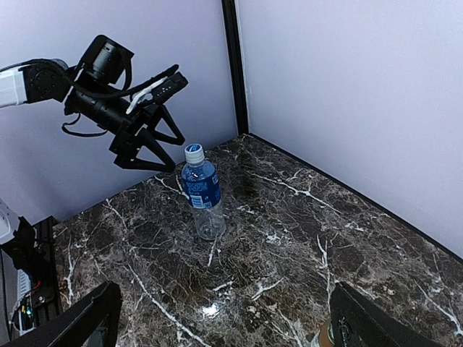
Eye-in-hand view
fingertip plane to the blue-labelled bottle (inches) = 12.2
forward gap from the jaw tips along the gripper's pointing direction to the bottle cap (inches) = 12.6
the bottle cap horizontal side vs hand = left
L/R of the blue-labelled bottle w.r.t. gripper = left
